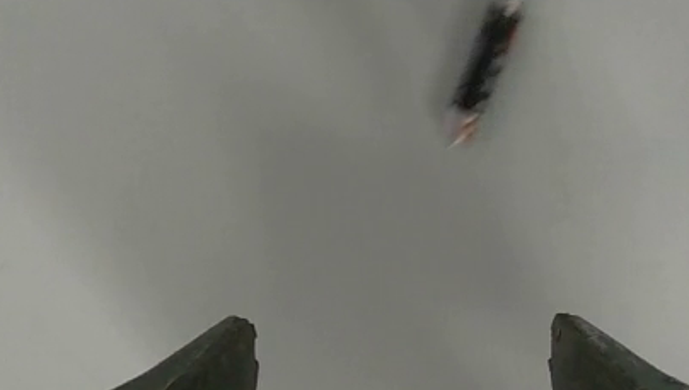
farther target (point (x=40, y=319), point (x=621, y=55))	point (x=40, y=319)
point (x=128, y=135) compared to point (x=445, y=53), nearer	point (x=445, y=53)
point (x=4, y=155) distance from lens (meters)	0.272
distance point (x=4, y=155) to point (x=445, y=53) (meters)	0.165
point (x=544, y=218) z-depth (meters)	0.203
